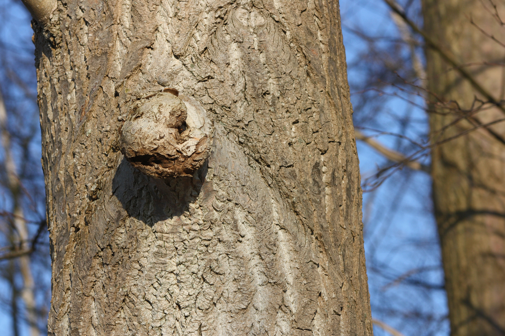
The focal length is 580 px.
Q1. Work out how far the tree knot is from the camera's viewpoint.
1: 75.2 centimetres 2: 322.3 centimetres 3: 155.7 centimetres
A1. 1

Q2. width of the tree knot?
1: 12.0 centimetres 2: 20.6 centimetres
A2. 1

